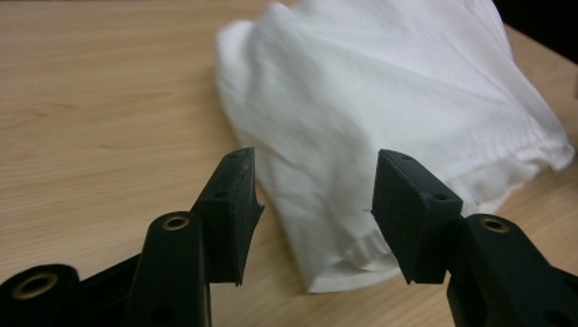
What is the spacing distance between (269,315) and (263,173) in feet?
0.293

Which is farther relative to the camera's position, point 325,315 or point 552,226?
point 552,226

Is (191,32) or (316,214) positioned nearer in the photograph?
(316,214)

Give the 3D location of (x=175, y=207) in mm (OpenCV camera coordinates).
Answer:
(-73, 28, 189)

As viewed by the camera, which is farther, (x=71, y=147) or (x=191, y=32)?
(x=191, y=32)

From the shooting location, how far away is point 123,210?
18.2cm

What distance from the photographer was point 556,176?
0.264 metres

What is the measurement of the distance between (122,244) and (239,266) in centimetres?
12.5

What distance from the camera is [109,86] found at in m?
0.256

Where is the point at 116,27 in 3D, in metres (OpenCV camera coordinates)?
(-0.189, -0.149, 0.321)

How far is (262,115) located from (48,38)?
0.245 meters

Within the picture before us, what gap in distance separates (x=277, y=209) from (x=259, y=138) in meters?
0.053

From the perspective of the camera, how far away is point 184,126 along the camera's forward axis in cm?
23.7

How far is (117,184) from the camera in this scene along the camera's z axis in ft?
0.634

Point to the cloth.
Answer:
(381, 87)

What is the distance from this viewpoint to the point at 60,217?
0.569 feet

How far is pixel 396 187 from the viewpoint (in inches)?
3.41

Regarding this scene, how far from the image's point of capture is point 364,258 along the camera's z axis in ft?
0.529
